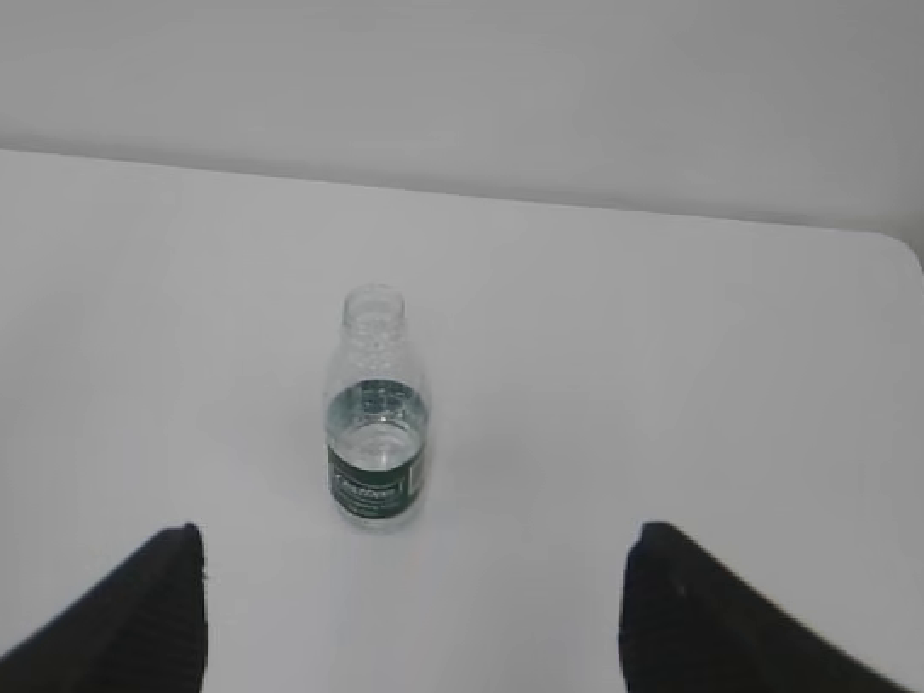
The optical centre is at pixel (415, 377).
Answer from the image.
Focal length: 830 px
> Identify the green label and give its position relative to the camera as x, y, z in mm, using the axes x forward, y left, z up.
(462, 25, -63)
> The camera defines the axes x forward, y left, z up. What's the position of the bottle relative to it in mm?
(417, 20, -4)
